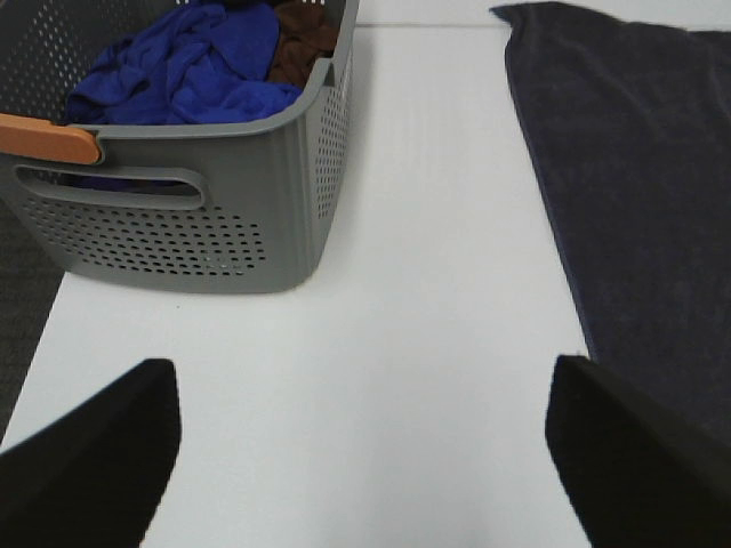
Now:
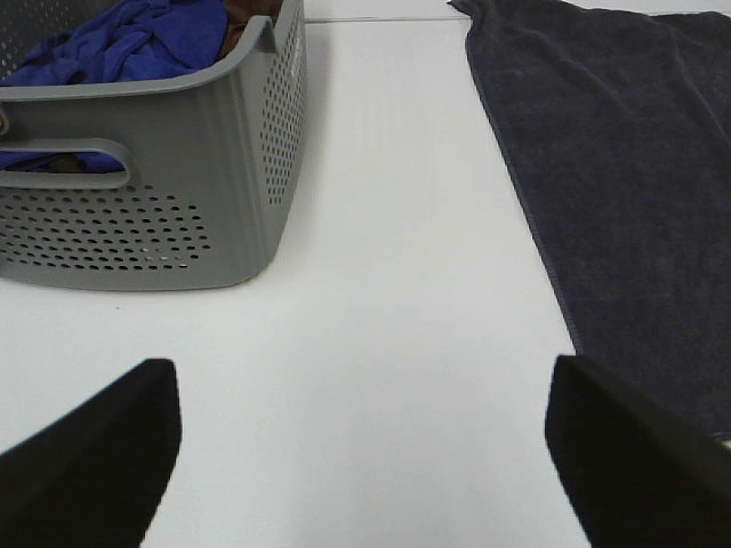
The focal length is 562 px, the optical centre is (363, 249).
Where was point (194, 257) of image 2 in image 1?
[250, 266]
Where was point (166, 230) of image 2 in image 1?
[228, 243]
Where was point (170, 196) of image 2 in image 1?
[236, 216]
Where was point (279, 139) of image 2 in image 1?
[329, 159]
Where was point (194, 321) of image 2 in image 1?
[246, 321]
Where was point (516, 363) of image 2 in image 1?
[538, 376]
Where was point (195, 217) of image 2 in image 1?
[255, 234]
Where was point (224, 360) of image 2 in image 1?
[273, 359]
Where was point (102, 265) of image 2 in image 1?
[167, 269]
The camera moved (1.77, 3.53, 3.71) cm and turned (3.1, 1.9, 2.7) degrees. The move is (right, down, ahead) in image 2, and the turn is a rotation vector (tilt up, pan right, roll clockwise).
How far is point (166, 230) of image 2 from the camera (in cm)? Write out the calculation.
Same point in image 1: (228, 243)
Lens distortion: small
Corrected for the turn = (228, 243) rotated by (-3.1, -1.9, -2.7) degrees = (209, 280)
Parallax in y = 280 − 230 = 50 px
Pixels from centre = 280 − 249 = 31 px
Depth = (focal length × move down − pixels from centre × move ahead) / parallax = (562 × 3.53 − 31 × 3.71) / 50 = (1983.86 − 115.01) / 50 = 1868.85 / 50 = 37.4 cm
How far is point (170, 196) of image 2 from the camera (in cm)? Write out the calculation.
Same point in image 1: (236, 216)
Lens distortion: small
Corrected for the turn = (236, 216) rotated by (-3.1, -1.9, -2.7) degrees = (216, 253)
Parallax in y = 253 − 196 = 57 px
Pixels from centre = 253 − 249 = 4 px
Depth = (focal length × move down − pixels from centre × move ahead) / parallax = (562 × 3.53 − 4 × 3.71) / 57 = (1983.86 − 14.84) / 57 = 1969.02 / 57 = 34.5 cm
